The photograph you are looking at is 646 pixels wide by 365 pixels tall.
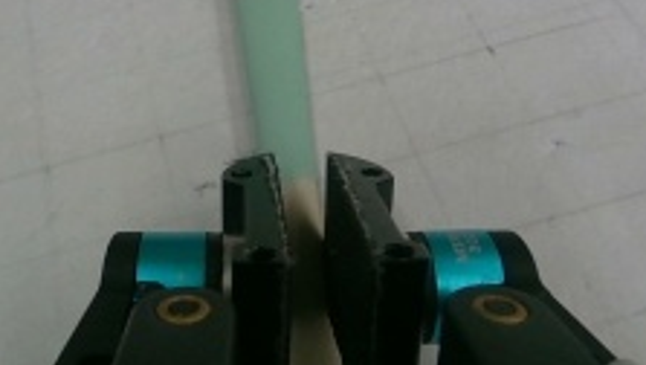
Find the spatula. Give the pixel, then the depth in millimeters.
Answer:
[270,15], 137 millimeters

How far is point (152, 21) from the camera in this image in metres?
0.140

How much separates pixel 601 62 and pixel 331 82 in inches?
2.10

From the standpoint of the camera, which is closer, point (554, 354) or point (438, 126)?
point (554, 354)

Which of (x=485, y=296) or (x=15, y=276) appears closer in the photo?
(x=485, y=296)

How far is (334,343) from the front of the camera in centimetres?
9.0

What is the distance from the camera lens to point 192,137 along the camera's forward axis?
0.124m

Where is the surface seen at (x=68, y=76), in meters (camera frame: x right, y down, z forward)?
(-0.056, -0.023, 0.132)

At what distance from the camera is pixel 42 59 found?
0.134 meters

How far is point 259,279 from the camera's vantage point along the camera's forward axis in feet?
0.234

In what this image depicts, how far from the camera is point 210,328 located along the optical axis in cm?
5.9

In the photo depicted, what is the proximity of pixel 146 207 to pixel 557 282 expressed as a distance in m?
0.073

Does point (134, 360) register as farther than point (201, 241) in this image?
No

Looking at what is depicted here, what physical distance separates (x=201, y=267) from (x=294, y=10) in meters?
0.080

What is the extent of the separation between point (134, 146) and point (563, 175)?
0.266 feet

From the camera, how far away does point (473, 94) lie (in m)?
0.130

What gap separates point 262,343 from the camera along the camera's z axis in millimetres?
72

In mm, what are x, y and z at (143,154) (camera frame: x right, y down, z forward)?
(-36, -5, 122)
